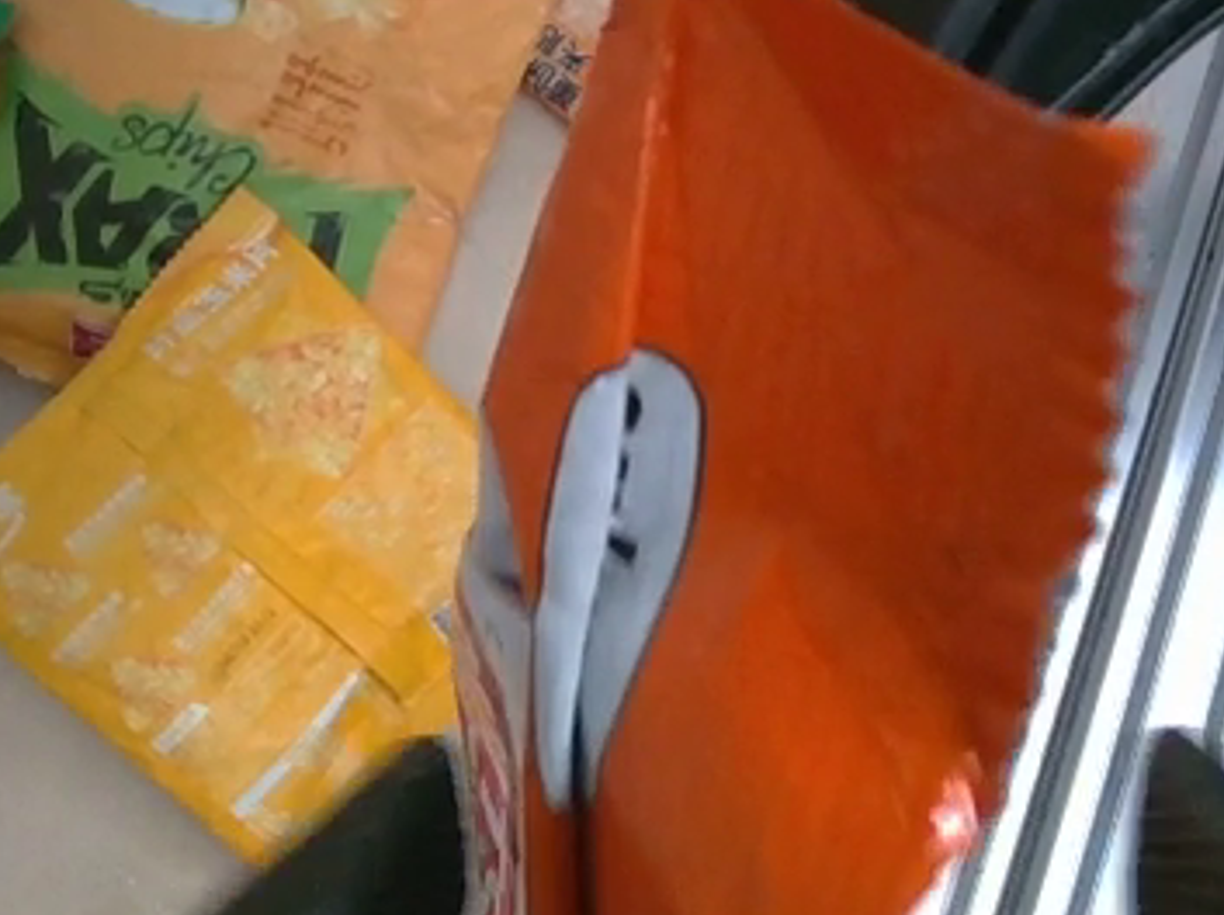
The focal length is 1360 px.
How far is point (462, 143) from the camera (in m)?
0.424
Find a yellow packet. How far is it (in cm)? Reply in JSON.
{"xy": [209, 545], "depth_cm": 35.8}
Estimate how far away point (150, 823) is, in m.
0.370
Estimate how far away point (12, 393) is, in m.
0.392
